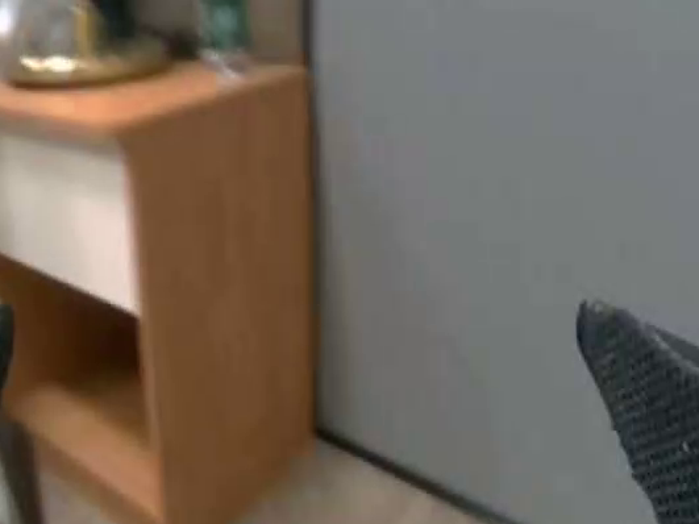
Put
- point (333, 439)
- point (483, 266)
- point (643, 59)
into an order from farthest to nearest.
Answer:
point (333, 439)
point (483, 266)
point (643, 59)

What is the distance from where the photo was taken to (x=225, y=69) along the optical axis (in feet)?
2.569

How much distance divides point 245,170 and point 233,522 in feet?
1.190

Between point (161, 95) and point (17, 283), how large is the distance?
1.280 feet

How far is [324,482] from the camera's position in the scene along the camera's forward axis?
93.0 cm

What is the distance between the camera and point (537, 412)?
0.801 metres

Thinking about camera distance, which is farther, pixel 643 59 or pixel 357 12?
pixel 357 12

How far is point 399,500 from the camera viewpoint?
35.85 inches

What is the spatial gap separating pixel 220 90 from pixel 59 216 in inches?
8.57

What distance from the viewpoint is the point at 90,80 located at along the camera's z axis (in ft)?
2.498

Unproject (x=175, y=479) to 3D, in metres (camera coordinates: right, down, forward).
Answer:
(-0.210, 0.197, 0.739)

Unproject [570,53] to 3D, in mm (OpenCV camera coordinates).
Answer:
(213, -154, 690)

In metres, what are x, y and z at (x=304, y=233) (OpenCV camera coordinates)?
(-0.067, -0.029, 0.900)

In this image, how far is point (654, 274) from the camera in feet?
2.297

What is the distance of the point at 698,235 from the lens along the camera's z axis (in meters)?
0.673

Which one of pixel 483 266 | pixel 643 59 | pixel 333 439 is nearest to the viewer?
pixel 643 59

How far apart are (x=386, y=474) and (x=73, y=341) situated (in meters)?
0.532

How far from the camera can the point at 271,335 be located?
86.5 centimetres

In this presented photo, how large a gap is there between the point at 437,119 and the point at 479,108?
0.169 ft

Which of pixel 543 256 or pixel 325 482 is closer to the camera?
pixel 543 256

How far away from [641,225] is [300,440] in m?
0.510

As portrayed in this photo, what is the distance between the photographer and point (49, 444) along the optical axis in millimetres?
867

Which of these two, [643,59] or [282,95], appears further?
[282,95]
